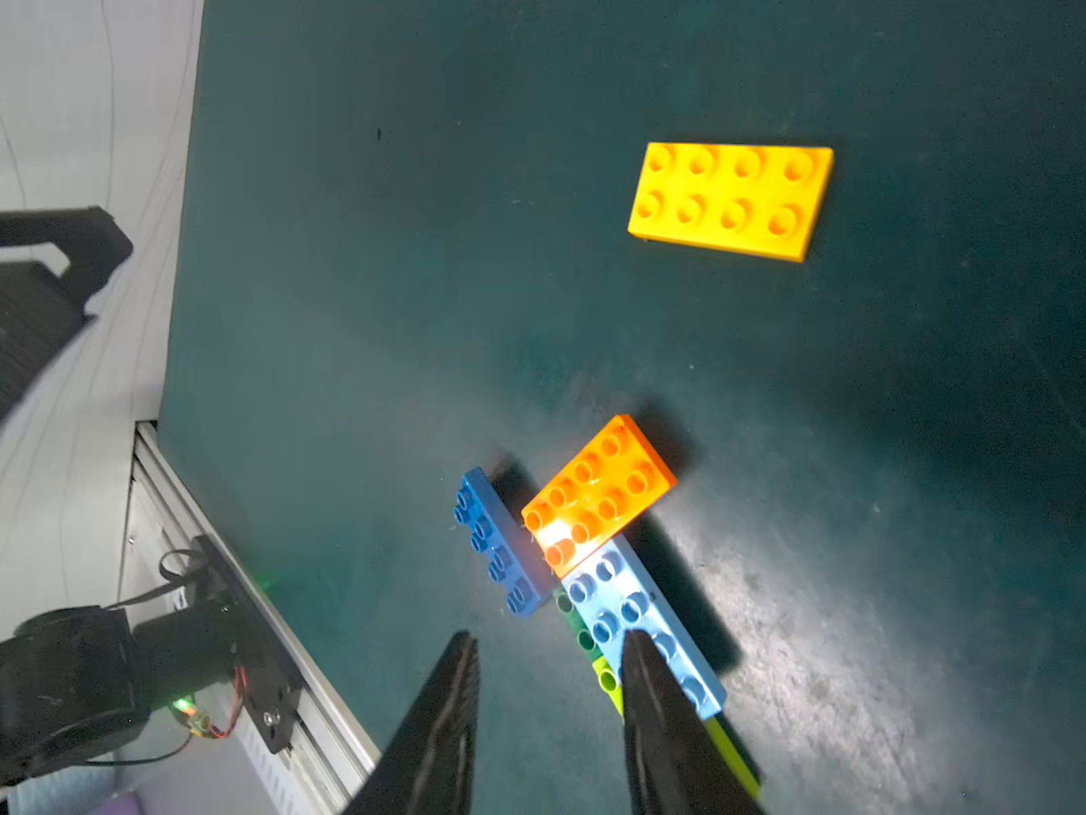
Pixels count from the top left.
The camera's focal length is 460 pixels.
If a robot used the small square blue brick near [520, 570]'s position as its estimate of where the yellow brick near [719, 196] is, which way would that estimate be off in the image, right or left? -> Left.
Sorting the small square blue brick near [520, 570] and the yellow brick near [719, 196] by pixel x in descending order, which comes first, the yellow brick near [719, 196] or the small square blue brick near [520, 570]? -> The yellow brick.
